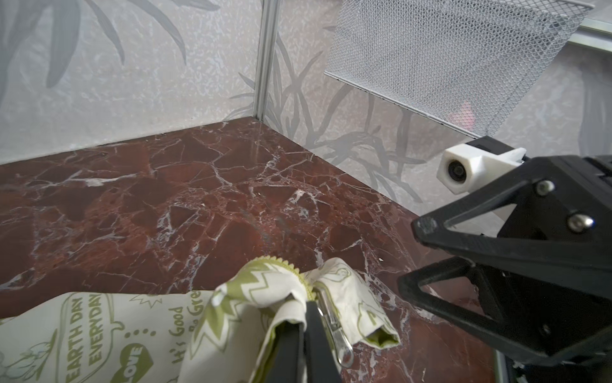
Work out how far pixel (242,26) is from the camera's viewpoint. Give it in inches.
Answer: Measured from the camera, pixel (242,26) is 22.5 inches away.
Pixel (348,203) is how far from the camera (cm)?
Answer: Pixel (348,203) lies at roughly 47.6 centimetres from the camera.
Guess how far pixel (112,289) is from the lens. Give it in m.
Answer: The camera is separated from pixel (112,289) by 0.239 metres.
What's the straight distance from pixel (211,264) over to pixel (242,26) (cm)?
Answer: From pixel (211,264) to pixel (242,26) it is 57.9 centimetres.
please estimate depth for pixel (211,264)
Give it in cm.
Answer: The z-distance from the camera to pixel (211,264) is 29.0 centimetres.
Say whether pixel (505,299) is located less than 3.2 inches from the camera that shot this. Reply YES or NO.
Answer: NO
